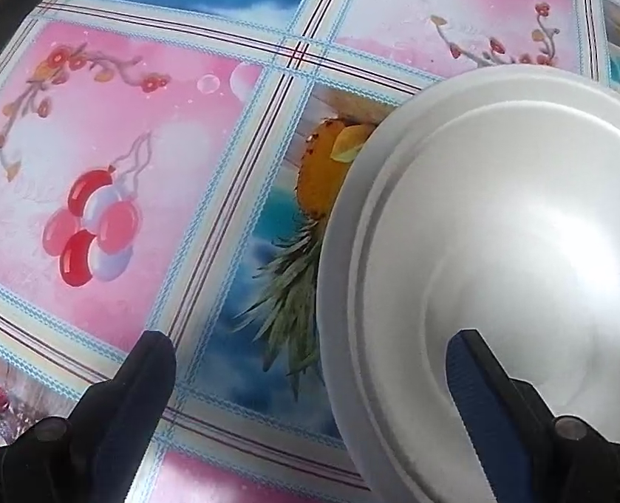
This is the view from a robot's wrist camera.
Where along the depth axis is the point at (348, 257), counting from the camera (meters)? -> 0.103 m.
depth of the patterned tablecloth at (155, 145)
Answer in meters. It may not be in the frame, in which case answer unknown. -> 0.168 m.
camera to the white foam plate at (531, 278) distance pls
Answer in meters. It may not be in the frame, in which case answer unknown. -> 0.154 m.
